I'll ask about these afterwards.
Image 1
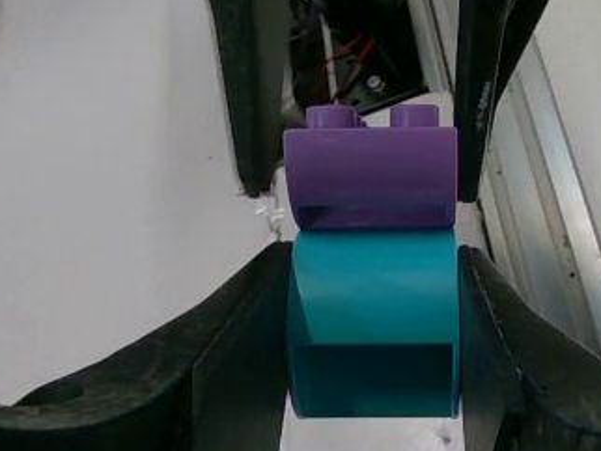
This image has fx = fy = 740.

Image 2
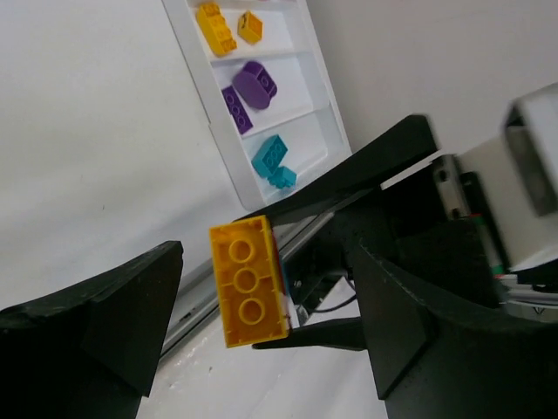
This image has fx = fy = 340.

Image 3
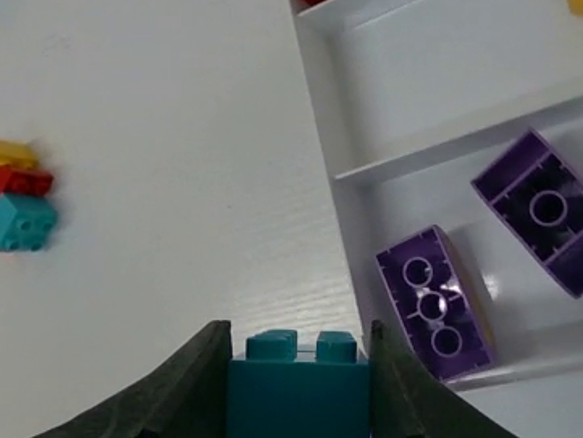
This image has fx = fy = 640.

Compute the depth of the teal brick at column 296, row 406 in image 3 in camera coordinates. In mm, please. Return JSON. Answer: {"result_mm": 134}
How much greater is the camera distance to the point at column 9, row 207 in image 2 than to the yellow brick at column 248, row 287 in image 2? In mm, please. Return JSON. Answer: {"result_mm": 102}
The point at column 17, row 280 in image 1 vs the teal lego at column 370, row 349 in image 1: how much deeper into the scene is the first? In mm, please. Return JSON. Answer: {"result_mm": 543}
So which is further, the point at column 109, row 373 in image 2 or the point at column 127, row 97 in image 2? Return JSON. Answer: {"result": "point at column 127, row 97 in image 2"}
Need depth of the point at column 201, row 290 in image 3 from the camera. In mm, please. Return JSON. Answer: {"result_mm": 359}
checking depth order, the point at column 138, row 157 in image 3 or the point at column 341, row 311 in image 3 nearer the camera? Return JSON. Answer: {"result": "point at column 341, row 311 in image 3"}
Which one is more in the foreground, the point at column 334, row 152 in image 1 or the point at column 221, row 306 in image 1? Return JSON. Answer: {"result": "point at column 221, row 306 in image 1"}
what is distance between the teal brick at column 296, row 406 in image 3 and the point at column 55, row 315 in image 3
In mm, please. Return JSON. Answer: {"result_mm": 320}
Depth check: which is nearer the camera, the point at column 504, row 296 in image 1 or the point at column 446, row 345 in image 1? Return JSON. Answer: {"result": "point at column 504, row 296 in image 1"}
